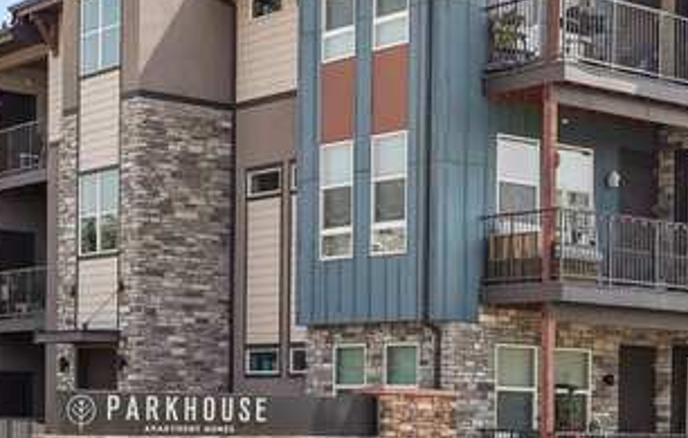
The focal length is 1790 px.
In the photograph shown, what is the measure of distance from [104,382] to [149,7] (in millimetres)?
7131

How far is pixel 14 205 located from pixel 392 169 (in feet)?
48.2

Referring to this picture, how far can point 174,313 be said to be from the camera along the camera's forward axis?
3145 cm

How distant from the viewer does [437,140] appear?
26338 mm

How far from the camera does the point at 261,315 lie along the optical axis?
103 feet

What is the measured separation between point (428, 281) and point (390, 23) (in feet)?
13.5

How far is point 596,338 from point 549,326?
2.64 m

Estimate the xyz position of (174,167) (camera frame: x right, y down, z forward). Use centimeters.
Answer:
(-298, -91, 3160)

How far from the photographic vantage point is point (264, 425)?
943 inches

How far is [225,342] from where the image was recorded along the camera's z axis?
31932 mm

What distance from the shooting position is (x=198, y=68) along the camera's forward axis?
31960mm

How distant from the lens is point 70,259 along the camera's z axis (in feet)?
110

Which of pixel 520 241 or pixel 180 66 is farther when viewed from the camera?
pixel 180 66

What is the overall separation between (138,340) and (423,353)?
21.2 feet

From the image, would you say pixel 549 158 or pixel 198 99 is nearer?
pixel 549 158

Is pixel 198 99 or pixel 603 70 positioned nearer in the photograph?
pixel 603 70

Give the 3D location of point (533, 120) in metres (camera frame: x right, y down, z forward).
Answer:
(2.93, -1.52, 27.43)

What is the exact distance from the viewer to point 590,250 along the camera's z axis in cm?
2642

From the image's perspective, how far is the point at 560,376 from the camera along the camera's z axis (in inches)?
1086

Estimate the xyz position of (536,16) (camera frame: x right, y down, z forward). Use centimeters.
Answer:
(290, -306, 2687)

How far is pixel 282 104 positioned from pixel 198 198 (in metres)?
2.39
